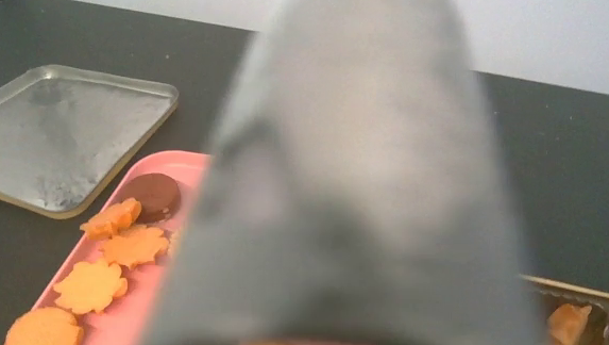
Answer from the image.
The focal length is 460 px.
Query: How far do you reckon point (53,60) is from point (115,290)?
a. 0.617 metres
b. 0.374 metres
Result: b.
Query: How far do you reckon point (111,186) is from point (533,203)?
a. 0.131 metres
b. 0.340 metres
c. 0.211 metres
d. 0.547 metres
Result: b.
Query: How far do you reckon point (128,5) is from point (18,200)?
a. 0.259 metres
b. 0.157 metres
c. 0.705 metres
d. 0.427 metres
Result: d.
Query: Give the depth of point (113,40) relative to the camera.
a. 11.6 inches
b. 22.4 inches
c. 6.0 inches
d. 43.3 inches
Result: b.
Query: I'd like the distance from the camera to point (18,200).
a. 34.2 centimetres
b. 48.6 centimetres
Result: a.
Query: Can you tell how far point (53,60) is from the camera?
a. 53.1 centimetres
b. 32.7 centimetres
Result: a.
